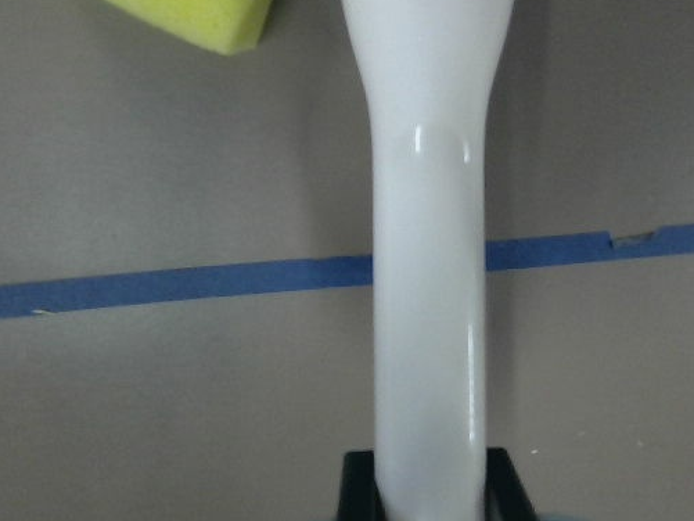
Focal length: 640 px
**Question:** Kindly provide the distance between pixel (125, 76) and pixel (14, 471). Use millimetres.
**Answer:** About 131 mm.

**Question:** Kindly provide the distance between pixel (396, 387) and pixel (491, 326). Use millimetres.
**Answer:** About 86 mm.

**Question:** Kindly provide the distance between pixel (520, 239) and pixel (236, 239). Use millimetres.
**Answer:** About 87 mm.

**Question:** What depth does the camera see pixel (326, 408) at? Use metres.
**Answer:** About 0.212 m.

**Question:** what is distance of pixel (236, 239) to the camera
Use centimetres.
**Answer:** About 19.2 cm.

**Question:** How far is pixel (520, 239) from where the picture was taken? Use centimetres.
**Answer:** About 19.9 cm.

